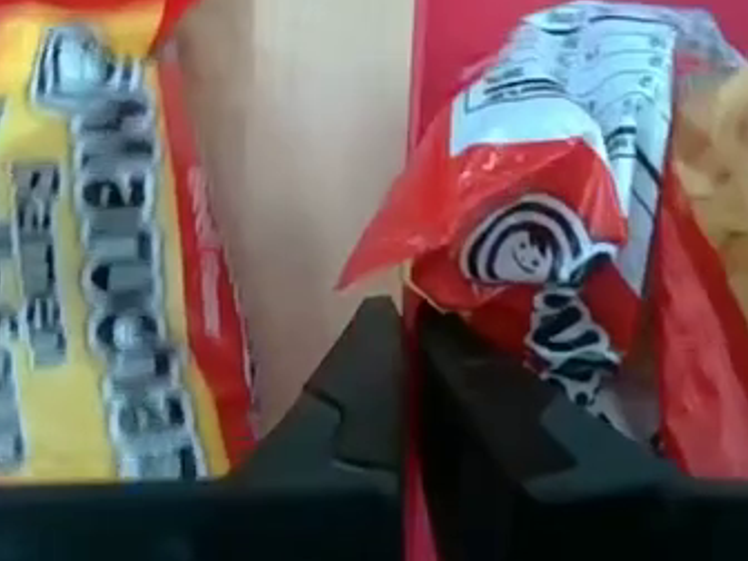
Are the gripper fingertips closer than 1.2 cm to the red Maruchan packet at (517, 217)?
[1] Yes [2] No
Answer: 2
